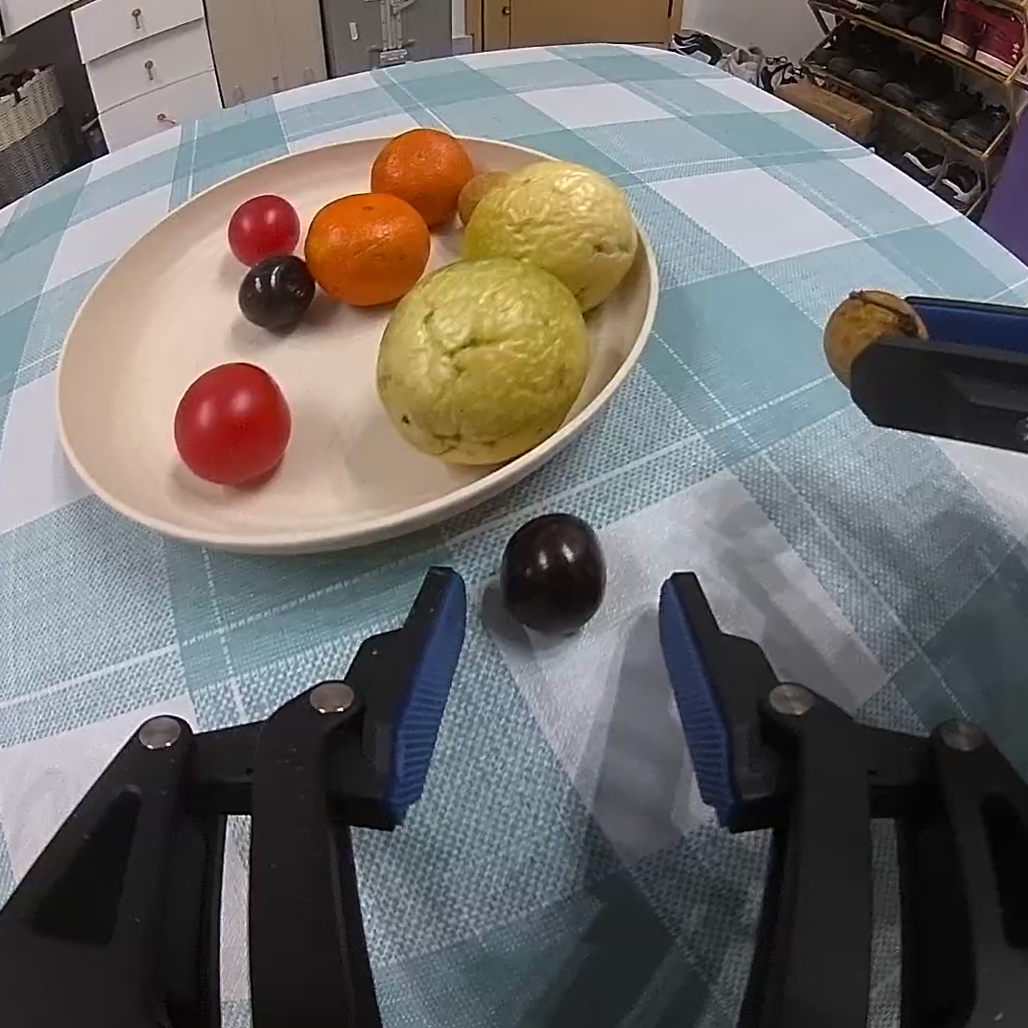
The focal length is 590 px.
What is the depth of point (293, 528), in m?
0.156
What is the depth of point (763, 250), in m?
0.268
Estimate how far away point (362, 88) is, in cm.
40.6
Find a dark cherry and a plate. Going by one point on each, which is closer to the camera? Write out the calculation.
Dark cherry: pixel (553, 561), depth ~ 13.6 cm
Plate: pixel (157, 318), depth ~ 20.7 cm
Compare the depths: 13.6 < 20.7
Closer to the camera: dark cherry
